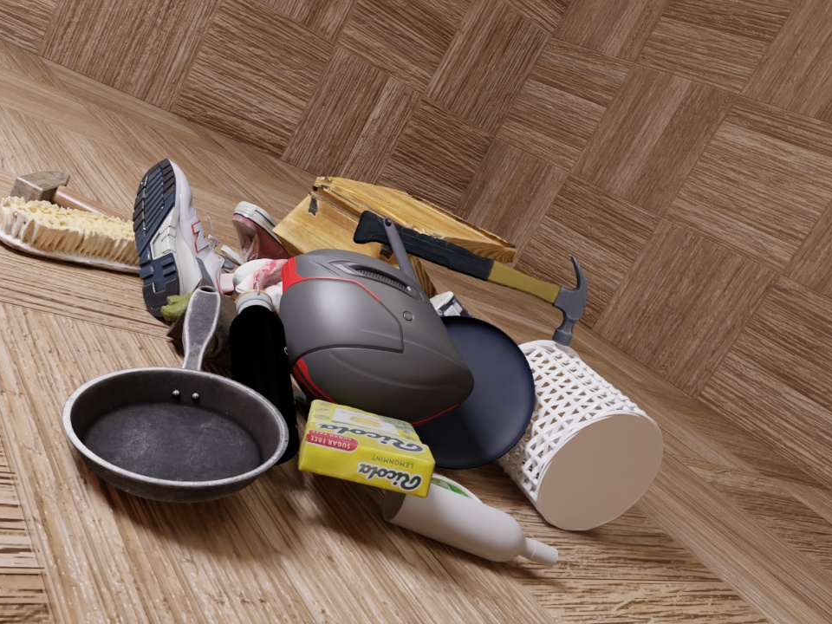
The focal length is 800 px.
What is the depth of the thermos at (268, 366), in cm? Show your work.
Edges: (249, 291), (276, 464)
Real size across the line of sight ≈ 18.6 cm
Apparent size = √((276 - 249)² + (464 - 291)²) = 175 px
Depth = focal length × real size / apparent size = 800 × 18.6 / 175 = 85.0 cm
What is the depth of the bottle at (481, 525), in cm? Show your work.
Edges: (384, 491), (557, 557)
Real size across the line of sight ≈ 19.3 cm
Apparent size = √((557 - 384)² + (557 - 491)²) = 185 px
Depth = focal length × real size / apparent size = 800 × 19.3 / 185 = 83.5 cm
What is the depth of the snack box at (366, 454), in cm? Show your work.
Edges: (304, 435), (434, 466)
Real size across the line of sight ≈ 13.4 cm
Apparent size = √((434 - 304)² + (466 - 435)²) = 134 px
Depth = focal length × real size / apparent size = 800 × 13.4 / 134 = 80.0 cm
